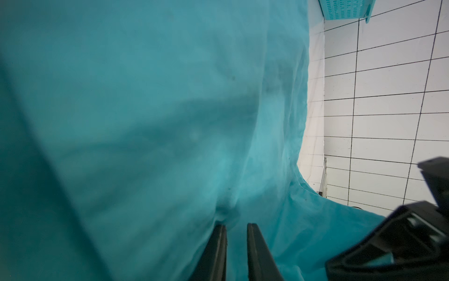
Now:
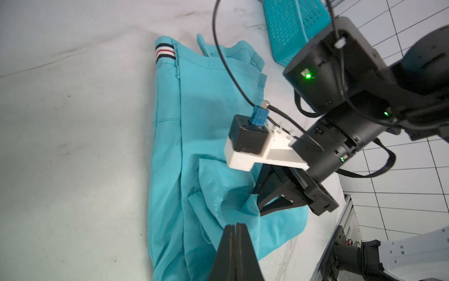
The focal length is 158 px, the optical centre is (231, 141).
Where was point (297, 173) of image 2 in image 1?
moved
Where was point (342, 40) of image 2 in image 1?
moved
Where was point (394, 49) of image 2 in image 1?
out of view
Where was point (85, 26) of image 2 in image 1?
out of view
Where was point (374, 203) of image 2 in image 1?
[347, 167]
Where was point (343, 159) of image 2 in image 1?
moved
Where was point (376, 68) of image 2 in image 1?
moved
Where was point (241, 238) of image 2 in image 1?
on the gripper
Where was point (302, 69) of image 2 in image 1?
moved
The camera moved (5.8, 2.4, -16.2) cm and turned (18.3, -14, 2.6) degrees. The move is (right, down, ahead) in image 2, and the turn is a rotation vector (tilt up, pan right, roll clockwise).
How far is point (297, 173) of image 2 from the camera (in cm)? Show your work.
Match in image 1: it moved, so can't triangulate
Depth ≈ 17.3 cm
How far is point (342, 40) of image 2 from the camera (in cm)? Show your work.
Match in image 1: it moved, so can't triangulate
Depth ≈ 13.5 cm
